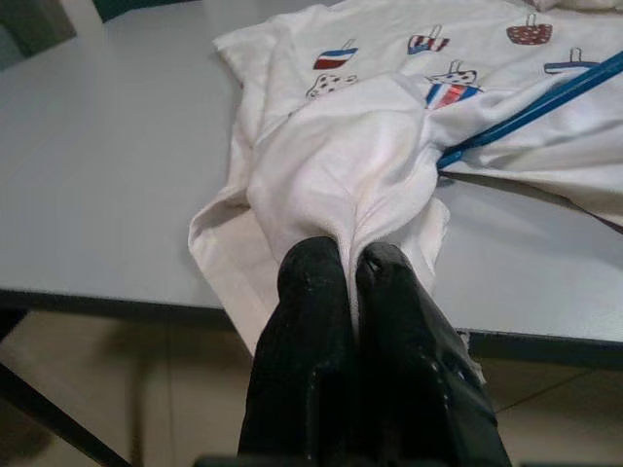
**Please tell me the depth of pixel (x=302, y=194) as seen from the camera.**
Roughly 0.114 m.

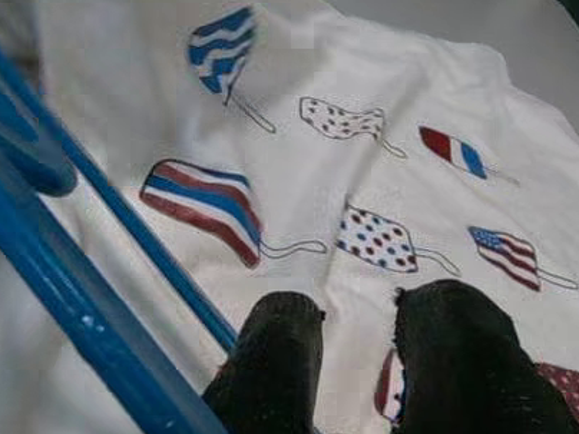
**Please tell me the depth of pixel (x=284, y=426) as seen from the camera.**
Roughly 0.066 m.

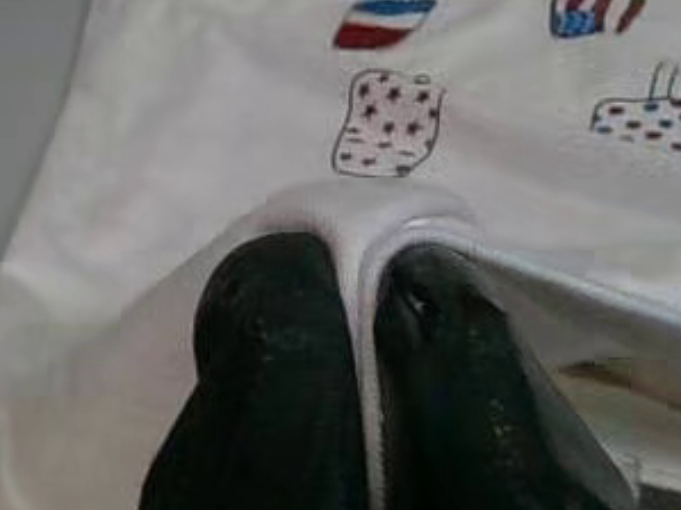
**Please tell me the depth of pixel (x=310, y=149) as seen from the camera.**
Roughly 0.305 m.

